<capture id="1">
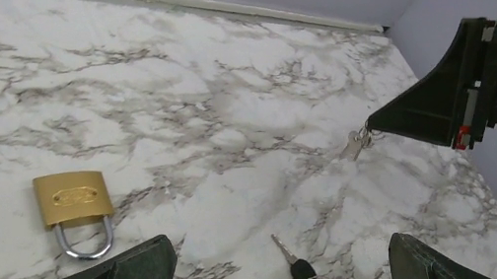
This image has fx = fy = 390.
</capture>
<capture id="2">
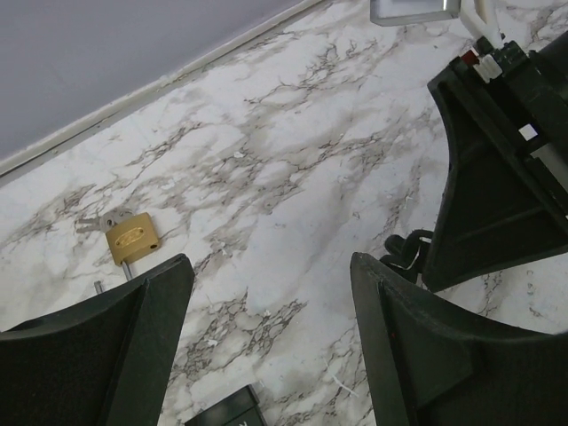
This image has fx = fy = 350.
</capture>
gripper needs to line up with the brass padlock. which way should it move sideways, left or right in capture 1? Left
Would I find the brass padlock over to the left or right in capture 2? Left
